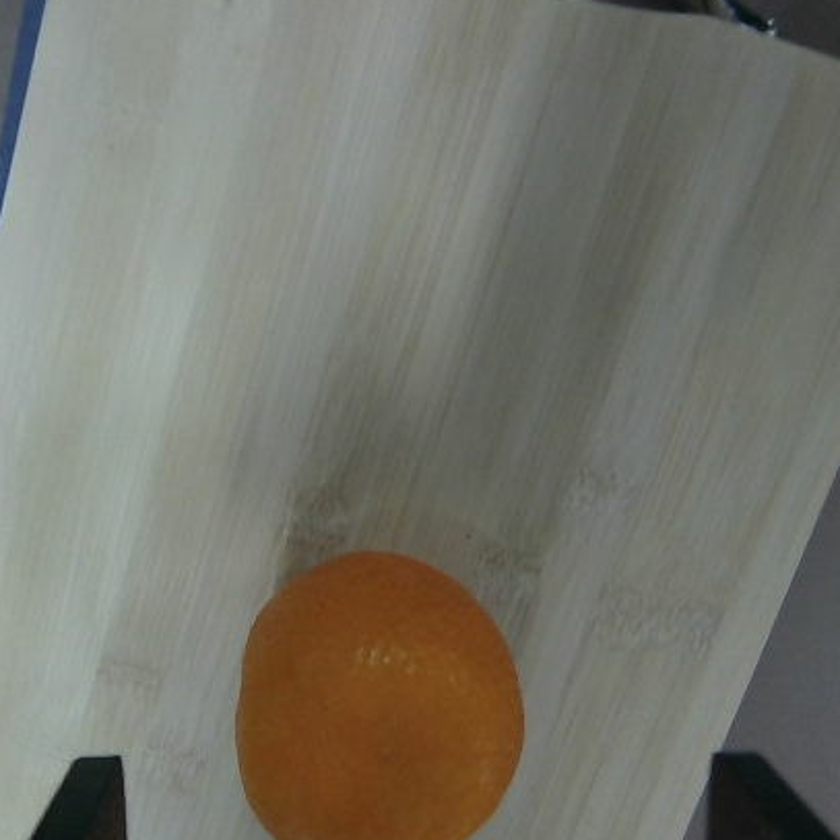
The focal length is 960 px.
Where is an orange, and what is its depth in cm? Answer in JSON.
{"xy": [380, 717], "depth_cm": 20.7}
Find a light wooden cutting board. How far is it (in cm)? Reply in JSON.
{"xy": [432, 256], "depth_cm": 25.4}
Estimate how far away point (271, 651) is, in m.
0.22
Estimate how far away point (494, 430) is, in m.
0.27
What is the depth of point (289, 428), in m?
0.26
